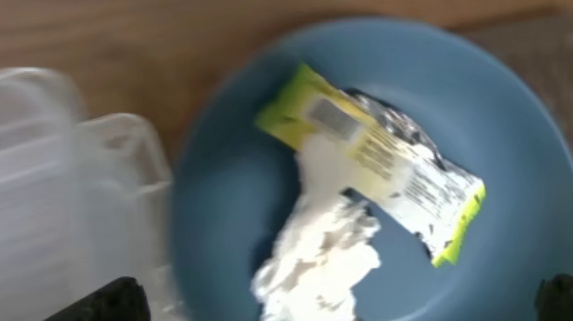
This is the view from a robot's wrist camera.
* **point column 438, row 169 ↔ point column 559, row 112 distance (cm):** 10.0
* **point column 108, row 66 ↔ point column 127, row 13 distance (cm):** 3.8
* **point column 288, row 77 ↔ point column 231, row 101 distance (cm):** 3.6
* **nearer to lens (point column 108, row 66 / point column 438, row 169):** point column 438, row 169
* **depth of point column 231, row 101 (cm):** 23.6
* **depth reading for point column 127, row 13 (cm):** 30.3
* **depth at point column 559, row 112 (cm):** 26.6
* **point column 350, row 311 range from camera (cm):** 23.2
